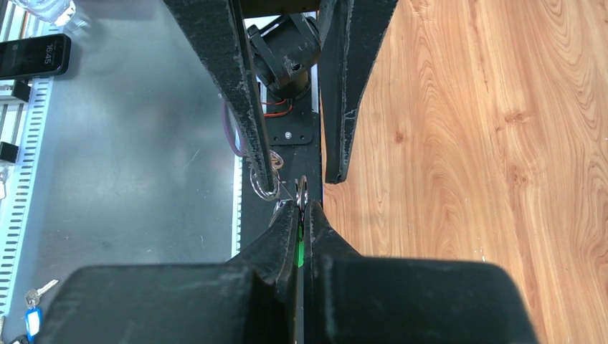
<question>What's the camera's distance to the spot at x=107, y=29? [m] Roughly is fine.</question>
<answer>about 0.55 m</answer>
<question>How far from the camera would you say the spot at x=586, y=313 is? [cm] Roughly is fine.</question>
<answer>about 38 cm</answer>
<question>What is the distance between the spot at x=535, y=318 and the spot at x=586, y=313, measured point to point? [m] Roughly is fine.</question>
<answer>about 0.06 m</answer>
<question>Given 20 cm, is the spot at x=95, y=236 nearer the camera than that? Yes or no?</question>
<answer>no</answer>
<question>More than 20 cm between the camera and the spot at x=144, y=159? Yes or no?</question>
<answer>yes</answer>
